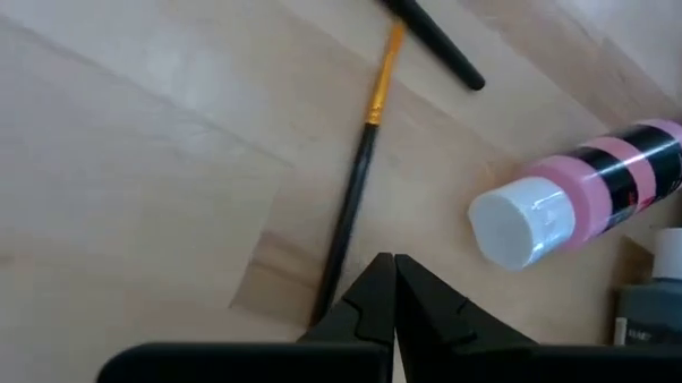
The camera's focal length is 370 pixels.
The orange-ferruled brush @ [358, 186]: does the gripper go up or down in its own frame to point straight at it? Up
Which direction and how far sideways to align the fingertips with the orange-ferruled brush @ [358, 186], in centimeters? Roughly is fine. 1 centimeter left
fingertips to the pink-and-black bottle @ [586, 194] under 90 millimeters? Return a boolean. True
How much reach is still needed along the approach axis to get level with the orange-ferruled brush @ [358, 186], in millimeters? 15 millimeters
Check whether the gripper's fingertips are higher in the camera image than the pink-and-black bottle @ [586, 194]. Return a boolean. False
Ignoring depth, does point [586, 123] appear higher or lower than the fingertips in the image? Higher
